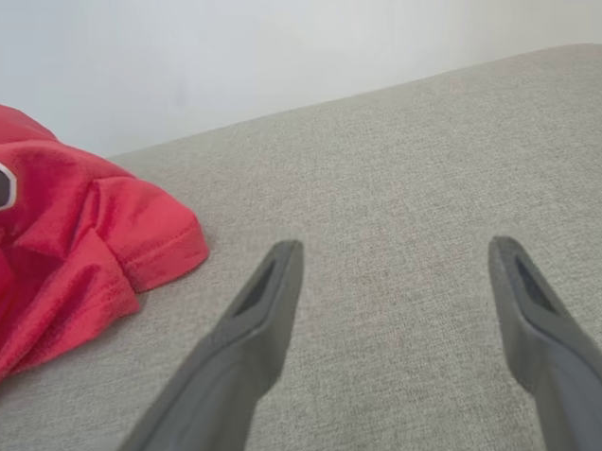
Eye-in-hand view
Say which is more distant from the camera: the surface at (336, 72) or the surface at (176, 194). The surface at (336, 72).
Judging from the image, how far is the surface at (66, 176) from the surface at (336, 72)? 39.5 cm.
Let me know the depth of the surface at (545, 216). 21.1 cm.
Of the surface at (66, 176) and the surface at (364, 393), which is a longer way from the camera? The surface at (66, 176).
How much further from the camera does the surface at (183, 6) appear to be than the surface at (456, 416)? 40.1 cm.
